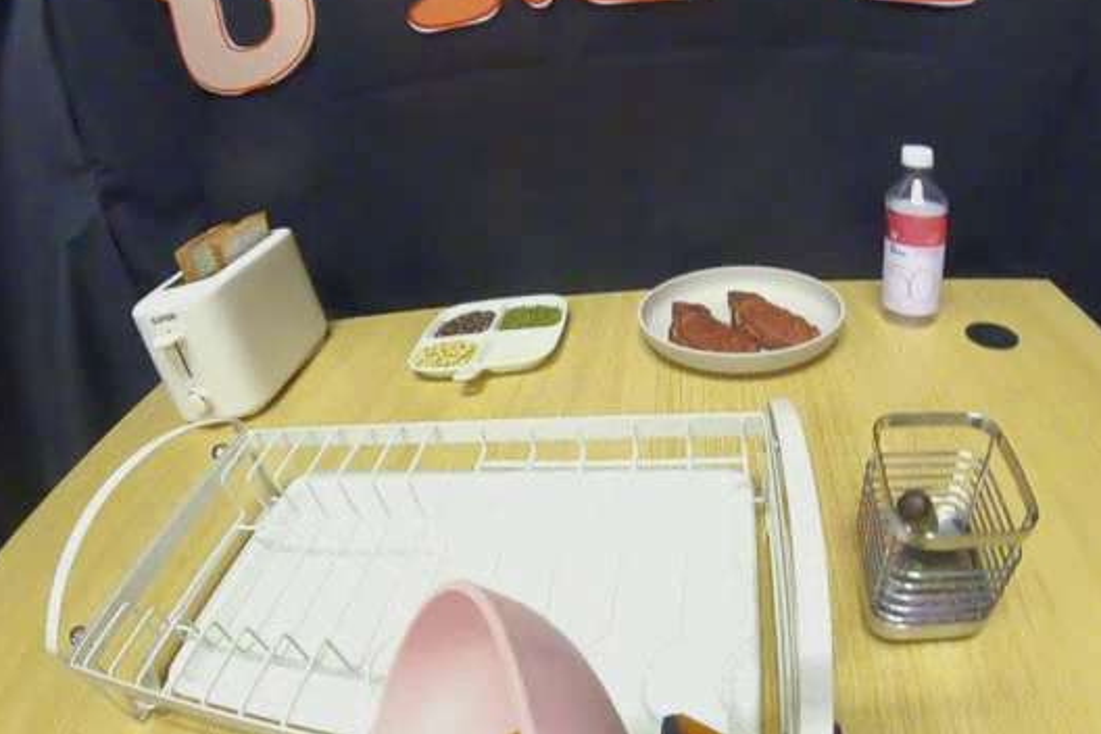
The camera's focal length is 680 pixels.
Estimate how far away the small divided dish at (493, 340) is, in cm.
68.0
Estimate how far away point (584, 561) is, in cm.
39.7
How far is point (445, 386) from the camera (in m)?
0.618
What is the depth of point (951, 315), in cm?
60.4
